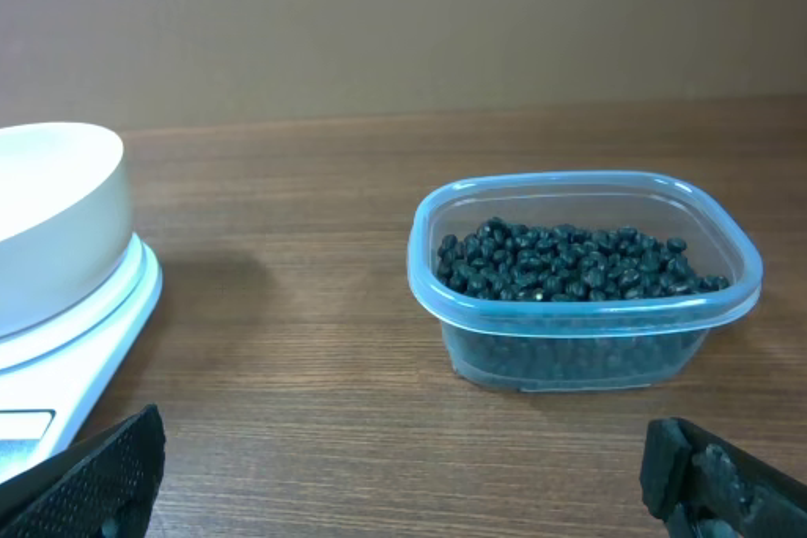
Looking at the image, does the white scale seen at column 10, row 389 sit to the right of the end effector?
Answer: no
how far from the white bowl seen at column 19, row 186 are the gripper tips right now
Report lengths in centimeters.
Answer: roughly 37.4 cm
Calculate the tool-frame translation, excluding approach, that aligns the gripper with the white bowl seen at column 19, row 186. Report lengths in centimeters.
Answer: left by 26.9 cm, down by 3.0 cm
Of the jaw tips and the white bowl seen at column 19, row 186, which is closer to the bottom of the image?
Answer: the jaw tips
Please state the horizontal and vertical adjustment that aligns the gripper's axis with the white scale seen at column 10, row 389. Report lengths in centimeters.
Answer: left by 20.9 cm, down by 10.1 cm
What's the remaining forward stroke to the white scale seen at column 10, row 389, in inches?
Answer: roughly 5.3 in
